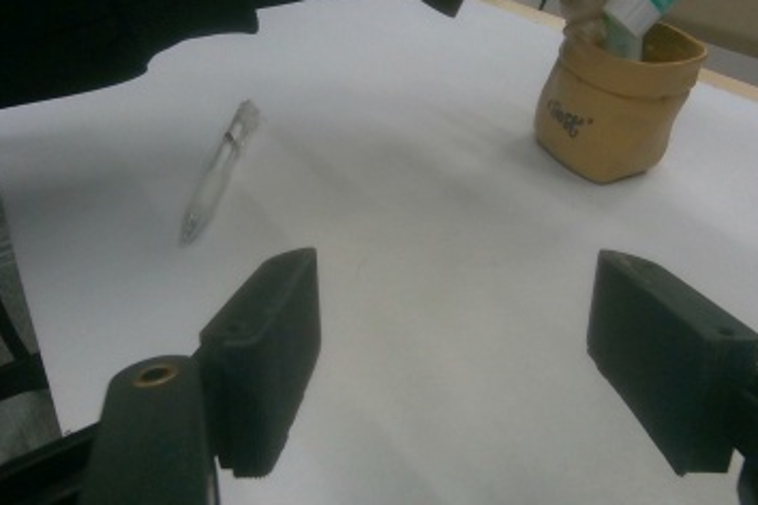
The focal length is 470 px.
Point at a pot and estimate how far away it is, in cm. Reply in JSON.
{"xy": [613, 114], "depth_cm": 25.8}
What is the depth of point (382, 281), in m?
0.224
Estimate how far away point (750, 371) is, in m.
0.068
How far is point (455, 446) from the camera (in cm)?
16.8
